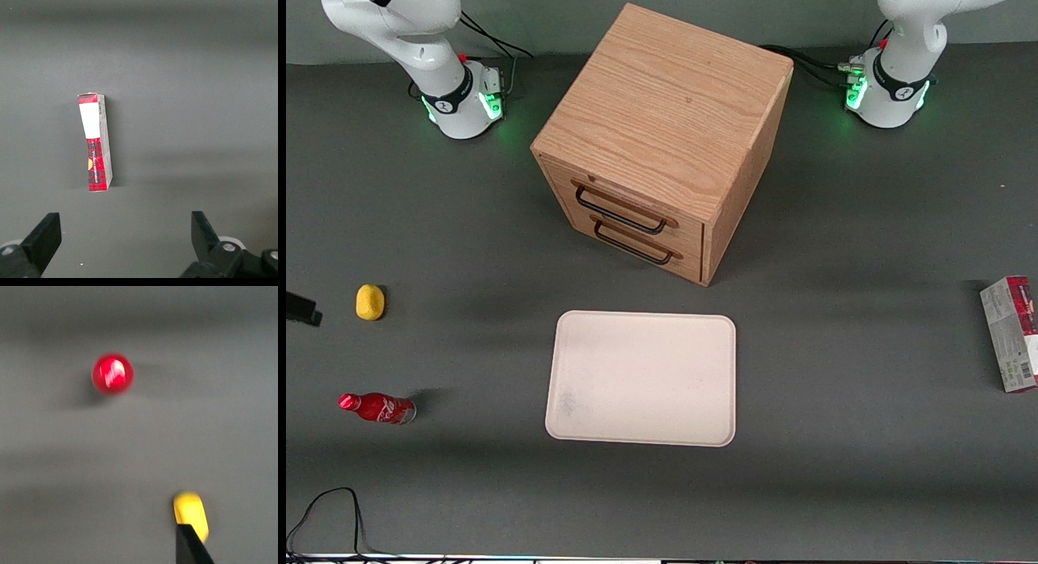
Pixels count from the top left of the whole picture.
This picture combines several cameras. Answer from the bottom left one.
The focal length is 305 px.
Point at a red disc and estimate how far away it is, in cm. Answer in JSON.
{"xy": [112, 375], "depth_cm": 30.8}
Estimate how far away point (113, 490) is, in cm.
50.4
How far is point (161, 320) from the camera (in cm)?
46.6
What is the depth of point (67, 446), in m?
0.49
